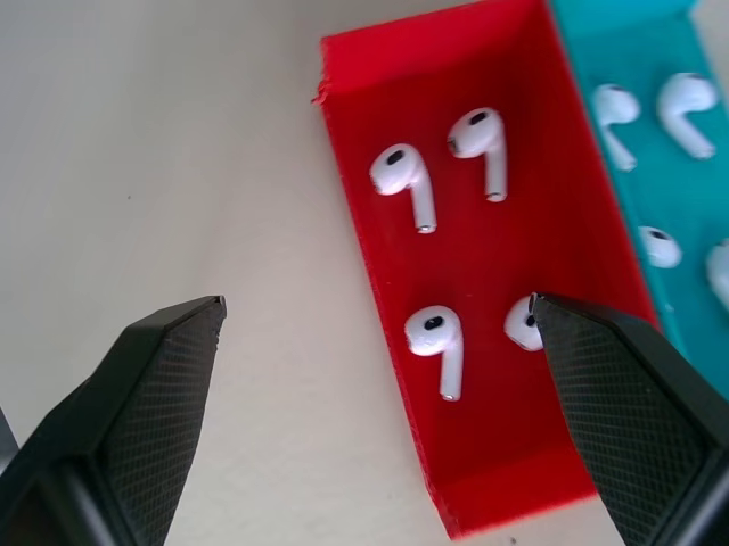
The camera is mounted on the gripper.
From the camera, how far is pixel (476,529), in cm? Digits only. 13.1
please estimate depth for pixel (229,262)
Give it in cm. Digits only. 17.4
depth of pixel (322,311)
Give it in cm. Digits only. 17.4
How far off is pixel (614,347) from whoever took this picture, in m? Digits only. 0.071
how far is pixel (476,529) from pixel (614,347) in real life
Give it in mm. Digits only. 88
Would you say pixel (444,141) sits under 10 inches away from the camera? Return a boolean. true
